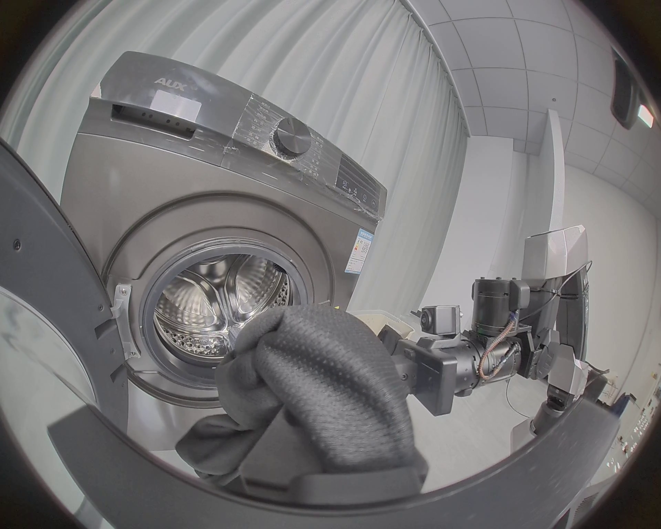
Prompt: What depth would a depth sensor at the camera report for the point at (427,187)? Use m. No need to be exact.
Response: Approx. 1.4 m

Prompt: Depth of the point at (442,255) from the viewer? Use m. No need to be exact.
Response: Approx. 2.2 m

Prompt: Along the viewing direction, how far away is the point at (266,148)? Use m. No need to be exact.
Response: Approx. 0.2 m

